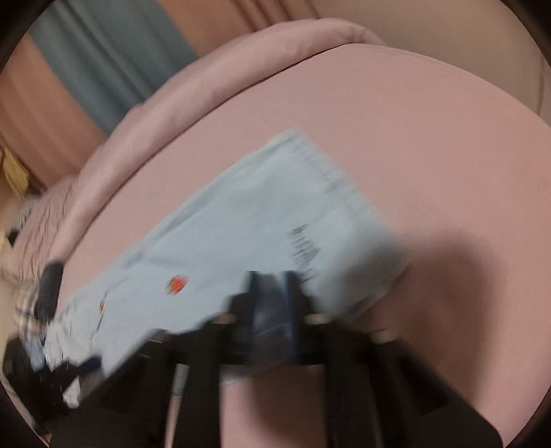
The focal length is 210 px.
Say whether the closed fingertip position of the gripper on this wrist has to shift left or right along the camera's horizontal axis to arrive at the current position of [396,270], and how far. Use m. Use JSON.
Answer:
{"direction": "right", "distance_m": 0.071}

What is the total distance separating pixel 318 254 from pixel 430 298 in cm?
8.0

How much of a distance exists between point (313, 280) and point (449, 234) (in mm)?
96

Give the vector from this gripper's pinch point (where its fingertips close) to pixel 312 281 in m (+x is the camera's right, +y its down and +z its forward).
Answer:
(0.021, -0.001, 0.001)

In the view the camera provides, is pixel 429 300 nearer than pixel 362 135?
Yes

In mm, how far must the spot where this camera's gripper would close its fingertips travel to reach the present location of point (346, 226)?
60

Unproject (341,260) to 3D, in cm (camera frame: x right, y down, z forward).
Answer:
(4.1, 2.2, 13.0)

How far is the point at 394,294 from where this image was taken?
106 mm

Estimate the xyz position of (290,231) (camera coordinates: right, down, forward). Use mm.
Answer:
(10, 5, 159)

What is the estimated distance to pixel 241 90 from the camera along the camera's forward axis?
0.375 metres

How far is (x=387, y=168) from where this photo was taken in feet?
0.504

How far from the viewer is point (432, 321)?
0.087 m

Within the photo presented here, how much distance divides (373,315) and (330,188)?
101 millimetres

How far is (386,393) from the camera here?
0.143 feet

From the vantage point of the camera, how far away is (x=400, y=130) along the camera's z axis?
0.554ft

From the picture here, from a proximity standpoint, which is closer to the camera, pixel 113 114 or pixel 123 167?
pixel 123 167

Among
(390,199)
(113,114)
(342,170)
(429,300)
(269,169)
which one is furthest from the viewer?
(113,114)

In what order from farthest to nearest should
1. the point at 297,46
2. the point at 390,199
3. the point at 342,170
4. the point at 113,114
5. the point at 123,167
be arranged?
the point at 113,114, the point at 123,167, the point at 297,46, the point at 342,170, the point at 390,199

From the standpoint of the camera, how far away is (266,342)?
0.119m

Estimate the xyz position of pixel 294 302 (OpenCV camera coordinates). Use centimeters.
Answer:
(0.8, 3.5, 9.3)

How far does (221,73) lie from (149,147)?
8.95 inches

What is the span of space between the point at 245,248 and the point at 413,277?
0.122 m

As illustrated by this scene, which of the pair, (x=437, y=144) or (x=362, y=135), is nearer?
(x=437, y=144)

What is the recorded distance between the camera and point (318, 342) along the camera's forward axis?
0.232ft

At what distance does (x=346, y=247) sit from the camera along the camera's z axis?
0.134 m

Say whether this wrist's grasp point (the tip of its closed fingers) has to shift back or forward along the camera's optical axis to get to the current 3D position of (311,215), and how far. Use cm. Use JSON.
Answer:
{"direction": "forward", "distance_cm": 3.0}

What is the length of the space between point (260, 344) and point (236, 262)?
0.066 meters
